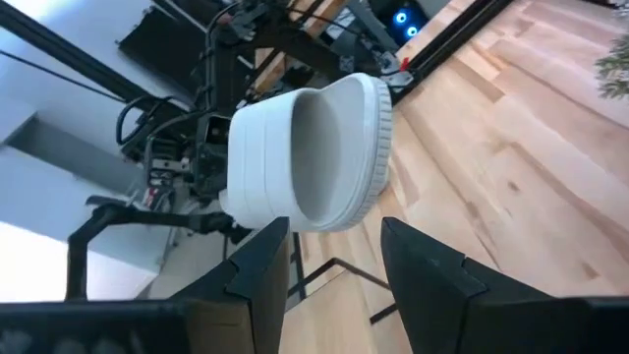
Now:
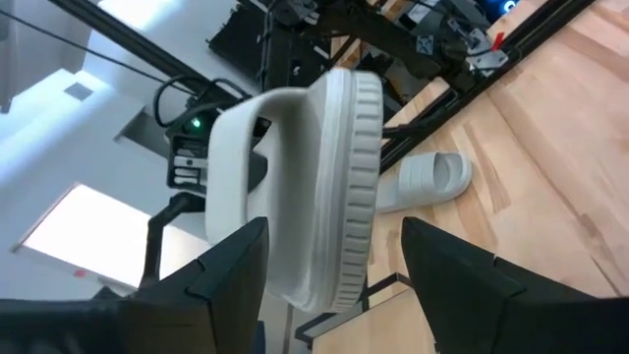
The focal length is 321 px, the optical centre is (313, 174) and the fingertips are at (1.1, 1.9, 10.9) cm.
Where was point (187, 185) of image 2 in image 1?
[159, 186]
